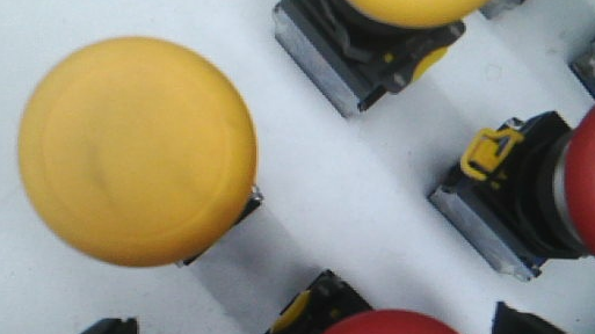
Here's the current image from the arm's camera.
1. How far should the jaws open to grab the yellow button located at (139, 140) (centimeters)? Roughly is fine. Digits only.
4
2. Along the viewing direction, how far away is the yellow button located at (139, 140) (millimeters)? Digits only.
91
